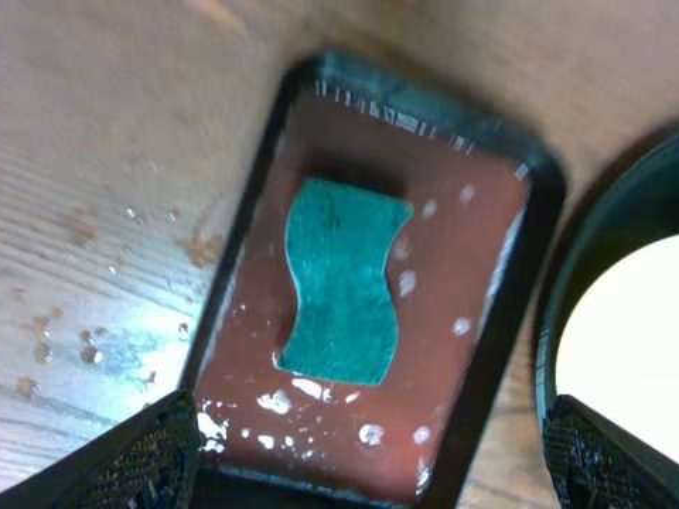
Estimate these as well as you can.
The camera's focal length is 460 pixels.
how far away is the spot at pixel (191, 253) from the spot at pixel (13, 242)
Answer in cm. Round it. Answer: 10 cm.
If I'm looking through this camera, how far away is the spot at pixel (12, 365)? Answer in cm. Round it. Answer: 29 cm.
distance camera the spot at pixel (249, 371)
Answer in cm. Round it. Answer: 30 cm.
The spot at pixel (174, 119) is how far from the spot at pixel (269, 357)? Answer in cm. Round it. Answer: 16 cm.
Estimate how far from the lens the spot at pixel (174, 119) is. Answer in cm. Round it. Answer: 28 cm.
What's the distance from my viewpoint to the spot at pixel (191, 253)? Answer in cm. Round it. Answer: 29 cm.
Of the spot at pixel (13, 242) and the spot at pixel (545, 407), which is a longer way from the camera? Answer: The spot at pixel (545, 407).
